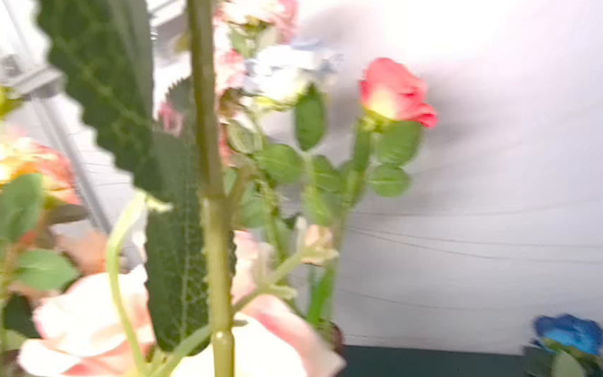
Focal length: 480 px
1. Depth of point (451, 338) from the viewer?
Approx. 74.9 cm
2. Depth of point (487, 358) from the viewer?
Approx. 70.9 cm
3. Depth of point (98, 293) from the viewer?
Approx. 18.5 cm
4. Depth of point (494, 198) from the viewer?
Approx. 65.2 cm
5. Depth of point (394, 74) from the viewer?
Approx. 51.1 cm
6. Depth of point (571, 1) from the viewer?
Approx. 55.2 cm
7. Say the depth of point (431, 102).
Approx. 63.1 cm
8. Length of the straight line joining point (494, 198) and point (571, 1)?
Approx. 21.1 cm
